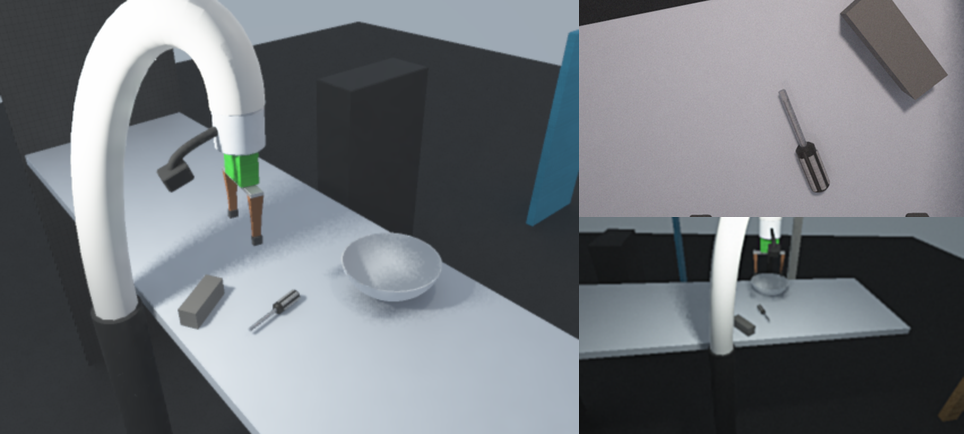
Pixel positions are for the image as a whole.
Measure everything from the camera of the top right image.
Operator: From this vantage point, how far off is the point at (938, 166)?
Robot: 13.2 inches
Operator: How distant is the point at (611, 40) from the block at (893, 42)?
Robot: 10.8 inches
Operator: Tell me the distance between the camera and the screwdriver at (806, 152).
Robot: 12.4 inches
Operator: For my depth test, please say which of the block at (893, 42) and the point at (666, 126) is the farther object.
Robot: the point at (666, 126)
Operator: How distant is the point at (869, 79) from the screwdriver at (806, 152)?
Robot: 3.9 inches
